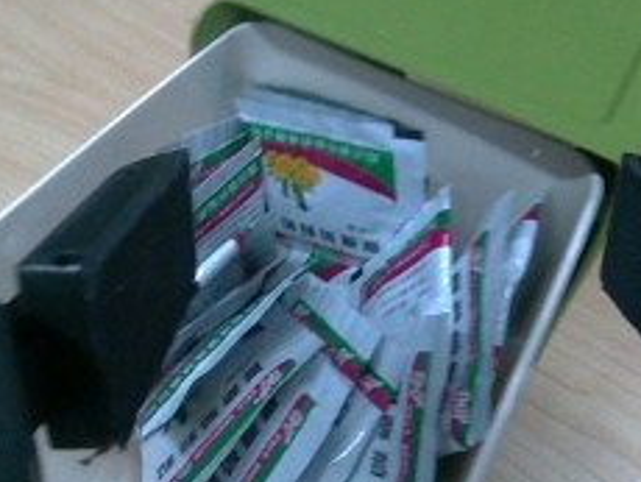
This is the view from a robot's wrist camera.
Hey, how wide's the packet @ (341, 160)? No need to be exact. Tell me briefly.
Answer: Maybe 6 cm.
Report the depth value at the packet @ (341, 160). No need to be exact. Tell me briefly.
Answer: 21 cm.
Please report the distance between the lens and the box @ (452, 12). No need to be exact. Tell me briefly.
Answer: 21 cm or so.
